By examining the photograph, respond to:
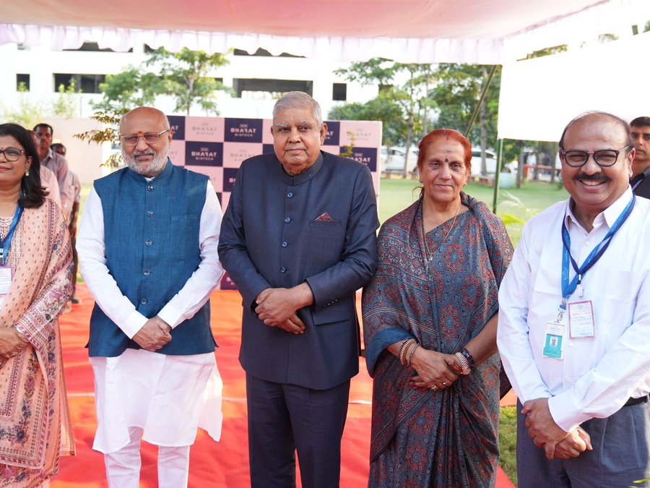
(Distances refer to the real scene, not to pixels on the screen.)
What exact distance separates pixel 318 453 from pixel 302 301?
59 cm

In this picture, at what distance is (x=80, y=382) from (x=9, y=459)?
1723mm

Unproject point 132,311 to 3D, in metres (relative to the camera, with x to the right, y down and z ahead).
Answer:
(-0.74, 0.26, 2.51)

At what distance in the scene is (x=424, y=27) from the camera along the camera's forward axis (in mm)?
4992

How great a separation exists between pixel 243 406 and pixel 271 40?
320 cm

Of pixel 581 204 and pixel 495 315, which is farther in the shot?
pixel 495 315

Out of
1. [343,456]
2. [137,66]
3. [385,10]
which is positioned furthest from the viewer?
[137,66]

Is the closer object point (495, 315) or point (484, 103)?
point (495, 315)

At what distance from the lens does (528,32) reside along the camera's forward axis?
16.7 ft

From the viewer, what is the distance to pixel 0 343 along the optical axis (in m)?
2.49

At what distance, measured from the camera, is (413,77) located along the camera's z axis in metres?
22.8

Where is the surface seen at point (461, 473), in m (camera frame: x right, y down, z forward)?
(0.47, 0.80, 2.33)

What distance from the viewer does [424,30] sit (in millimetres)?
5141

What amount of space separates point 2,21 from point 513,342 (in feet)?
16.0

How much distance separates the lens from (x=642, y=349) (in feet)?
5.73

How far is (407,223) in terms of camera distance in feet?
8.00

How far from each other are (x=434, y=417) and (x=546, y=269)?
2.26 ft

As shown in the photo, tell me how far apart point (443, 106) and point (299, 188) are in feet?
66.4

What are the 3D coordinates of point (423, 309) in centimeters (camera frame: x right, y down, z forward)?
(34, 23, 233)

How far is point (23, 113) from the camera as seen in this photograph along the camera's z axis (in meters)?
21.8

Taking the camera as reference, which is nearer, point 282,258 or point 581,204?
point 581,204

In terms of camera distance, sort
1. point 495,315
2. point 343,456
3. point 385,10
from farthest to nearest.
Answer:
point 385,10
point 343,456
point 495,315

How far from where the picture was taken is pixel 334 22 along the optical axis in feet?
15.9
